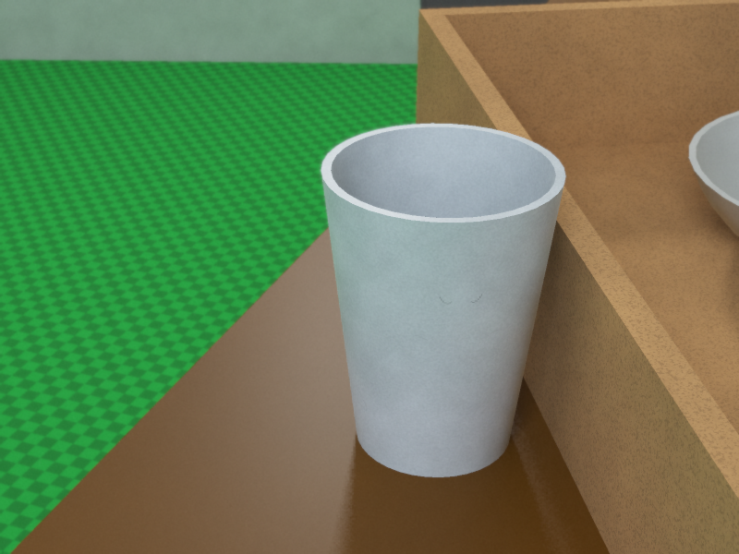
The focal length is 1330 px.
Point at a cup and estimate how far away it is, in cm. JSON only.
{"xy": [439, 285], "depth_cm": 39.0}
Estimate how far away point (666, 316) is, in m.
0.521
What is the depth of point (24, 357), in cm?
184.5
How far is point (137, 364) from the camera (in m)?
1.833
